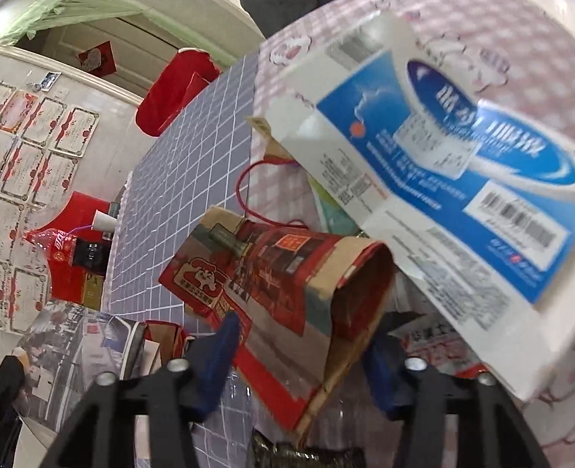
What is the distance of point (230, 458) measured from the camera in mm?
161

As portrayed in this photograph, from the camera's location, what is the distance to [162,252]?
1.137 feet

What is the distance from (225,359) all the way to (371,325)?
0.06 metres

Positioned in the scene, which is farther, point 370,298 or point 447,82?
point 447,82

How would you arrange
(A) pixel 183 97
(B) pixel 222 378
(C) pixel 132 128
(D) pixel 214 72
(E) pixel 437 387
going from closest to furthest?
1. (E) pixel 437 387
2. (B) pixel 222 378
3. (D) pixel 214 72
4. (A) pixel 183 97
5. (C) pixel 132 128

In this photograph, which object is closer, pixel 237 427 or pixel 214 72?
pixel 237 427

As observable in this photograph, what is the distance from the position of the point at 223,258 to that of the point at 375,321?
14.2 cm

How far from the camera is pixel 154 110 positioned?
88.3 cm

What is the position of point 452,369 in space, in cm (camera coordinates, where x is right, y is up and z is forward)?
(7.9, -6.3, 9.1)

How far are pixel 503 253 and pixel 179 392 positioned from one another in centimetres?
12.2

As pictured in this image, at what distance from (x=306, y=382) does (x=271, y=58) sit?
0.38 m

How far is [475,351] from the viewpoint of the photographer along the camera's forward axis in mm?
63

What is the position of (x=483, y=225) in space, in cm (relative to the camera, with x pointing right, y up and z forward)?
(7.9, 0.5, 8.2)

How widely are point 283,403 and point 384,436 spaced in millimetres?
64

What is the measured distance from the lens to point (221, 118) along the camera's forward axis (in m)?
0.34

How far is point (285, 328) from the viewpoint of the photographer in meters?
0.11

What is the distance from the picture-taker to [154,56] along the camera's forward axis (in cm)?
153.8

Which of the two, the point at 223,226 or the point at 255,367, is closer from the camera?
the point at 255,367

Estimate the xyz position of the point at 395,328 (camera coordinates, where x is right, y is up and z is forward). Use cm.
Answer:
(5.4, -4.7, 11.5)

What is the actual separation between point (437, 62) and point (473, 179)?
0.266ft

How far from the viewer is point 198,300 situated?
0.19 metres

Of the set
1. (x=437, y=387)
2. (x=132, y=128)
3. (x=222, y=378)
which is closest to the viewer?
(x=437, y=387)

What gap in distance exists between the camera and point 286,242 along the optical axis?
13.3 cm
